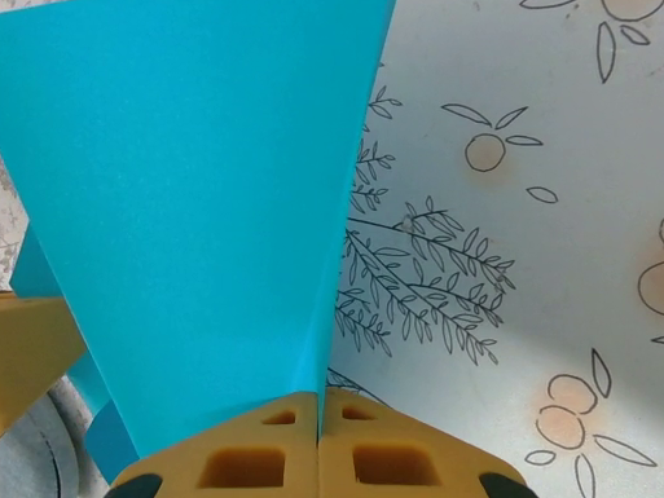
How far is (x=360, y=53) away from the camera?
0.086m

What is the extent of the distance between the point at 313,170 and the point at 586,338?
0.204 ft

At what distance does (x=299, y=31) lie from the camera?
84mm

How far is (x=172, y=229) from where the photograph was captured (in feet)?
0.317

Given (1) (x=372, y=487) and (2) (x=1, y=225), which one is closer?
(1) (x=372, y=487)

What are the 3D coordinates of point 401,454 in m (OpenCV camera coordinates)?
(0.010, 0.029, 0.073)

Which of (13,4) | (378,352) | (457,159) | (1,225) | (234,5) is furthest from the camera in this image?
(1,225)

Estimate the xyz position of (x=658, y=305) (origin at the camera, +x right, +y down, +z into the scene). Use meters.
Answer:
(0.058, 0.010, 0.092)

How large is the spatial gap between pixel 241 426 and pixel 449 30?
88mm

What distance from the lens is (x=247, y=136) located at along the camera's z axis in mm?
90

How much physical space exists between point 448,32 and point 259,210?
56mm

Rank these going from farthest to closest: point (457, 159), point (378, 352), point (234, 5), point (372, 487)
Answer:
point (378, 352), point (457, 159), point (234, 5), point (372, 487)

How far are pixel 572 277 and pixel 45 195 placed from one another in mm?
102

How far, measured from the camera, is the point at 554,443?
109 mm

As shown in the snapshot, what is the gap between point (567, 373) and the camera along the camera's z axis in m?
0.105

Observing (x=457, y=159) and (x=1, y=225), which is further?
(x=1, y=225)

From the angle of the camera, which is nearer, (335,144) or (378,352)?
(335,144)

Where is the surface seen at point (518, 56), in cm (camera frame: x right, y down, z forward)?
(3.7, -3.8, 10.0)

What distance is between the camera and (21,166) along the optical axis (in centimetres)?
9.1

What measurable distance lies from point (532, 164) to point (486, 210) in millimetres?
13

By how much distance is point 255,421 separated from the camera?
3.11 inches

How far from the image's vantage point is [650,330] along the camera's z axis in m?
0.094

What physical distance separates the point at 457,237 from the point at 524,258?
0.015 meters
